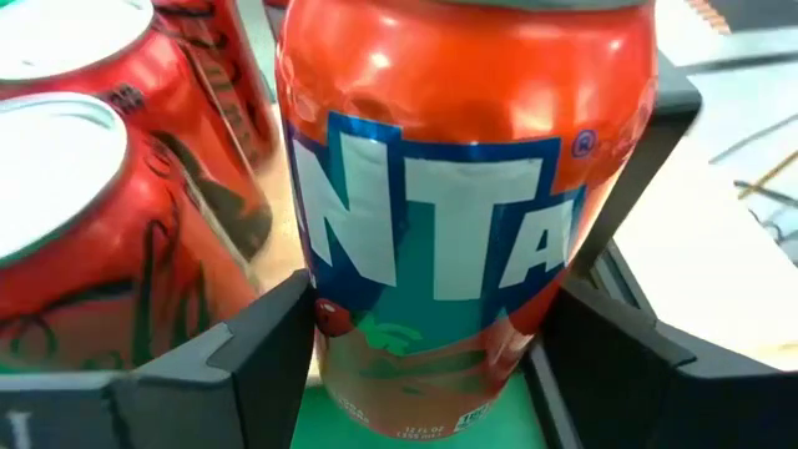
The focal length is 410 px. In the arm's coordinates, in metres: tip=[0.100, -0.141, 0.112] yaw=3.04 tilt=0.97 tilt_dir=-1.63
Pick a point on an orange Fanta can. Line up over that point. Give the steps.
Orange Fanta can: pixel (461, 201)
Going straight down, the gripper lands at: (436, 291)
Offset right in the image ≈ 0.002 m
Offset up in the image ≈ -0.012 m (as if seen from straight overhead; perspective puts the point's pixel above the landing spot)
Image right, in the arm's axes = (cos(yaw), sin(yaw)) = (cos(3.04), sin(3.04)) = (-0.995, 0.101)
Image up, in the arm's axes = (-sin(yaw), cos(yaw)) = (-0.101, -0.995)
Move = offset right · image right + offset up · image up = 0.002 · (-0.995, 0.101) + (-0.012) · (-0.101, -0.995) = (-0.001, 0.012) m
New position = tip + move = (0.100, -0.141) + (-0.001, 0.012) = (0.099, -0.129) m
Distance to move = √((-0.001)² + 0.012²) = 0.012 m
Lined up before moving (within 0.02 m)? 0.012 < 0.02, so yes
